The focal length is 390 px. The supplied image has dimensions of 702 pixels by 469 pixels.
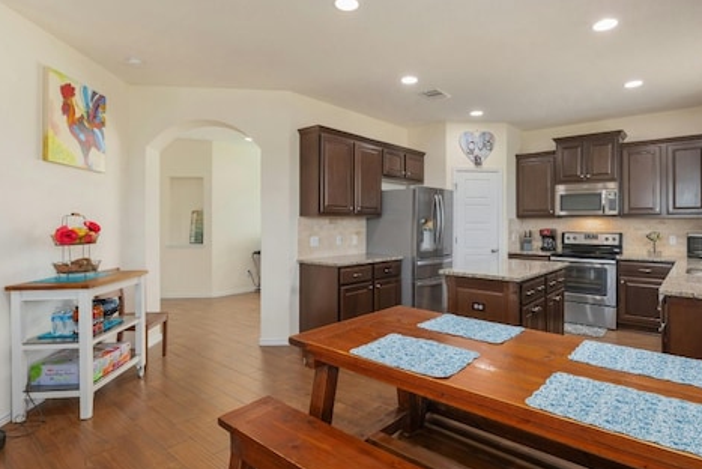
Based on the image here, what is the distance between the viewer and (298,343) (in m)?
1.88

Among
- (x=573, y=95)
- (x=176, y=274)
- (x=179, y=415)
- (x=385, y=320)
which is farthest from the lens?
(x=176, y=274)

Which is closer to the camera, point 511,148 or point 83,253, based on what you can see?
point 83,253

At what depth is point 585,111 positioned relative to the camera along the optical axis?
15.7 ft

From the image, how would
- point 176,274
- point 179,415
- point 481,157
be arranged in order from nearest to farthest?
point 179,415 → point 481,157 → point 176,274

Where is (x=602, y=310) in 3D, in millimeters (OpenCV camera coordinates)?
(3130, 938, 4605)

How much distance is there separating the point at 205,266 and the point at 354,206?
148 inches

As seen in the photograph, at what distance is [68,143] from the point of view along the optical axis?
3234 mm

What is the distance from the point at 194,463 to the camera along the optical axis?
7.34 ft

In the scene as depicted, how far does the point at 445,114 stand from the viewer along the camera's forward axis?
5087 millimetres

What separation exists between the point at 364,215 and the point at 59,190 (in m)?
2.90

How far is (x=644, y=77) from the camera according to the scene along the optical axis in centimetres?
355

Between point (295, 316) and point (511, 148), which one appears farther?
point (511, 148)

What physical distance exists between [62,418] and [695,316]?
13.4 ft

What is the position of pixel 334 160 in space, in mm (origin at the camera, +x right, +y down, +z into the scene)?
(-161, -823, 4257)

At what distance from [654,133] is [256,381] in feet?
18.4

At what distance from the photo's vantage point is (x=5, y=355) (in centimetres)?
279

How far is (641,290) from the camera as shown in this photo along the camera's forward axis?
4.36 metres

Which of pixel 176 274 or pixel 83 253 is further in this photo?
pixel 176 274

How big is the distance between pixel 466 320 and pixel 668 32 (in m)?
2.70

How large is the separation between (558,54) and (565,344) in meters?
2.62

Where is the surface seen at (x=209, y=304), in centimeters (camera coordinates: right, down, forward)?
(-222, 110, 645)

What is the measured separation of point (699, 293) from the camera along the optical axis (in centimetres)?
214
